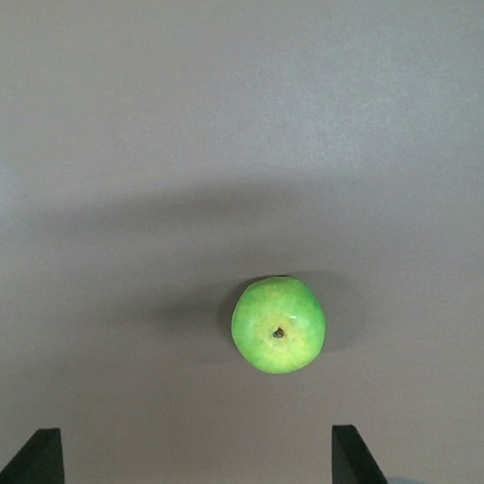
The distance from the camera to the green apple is 36 centimeters.
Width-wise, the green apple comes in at 8 centimeters.
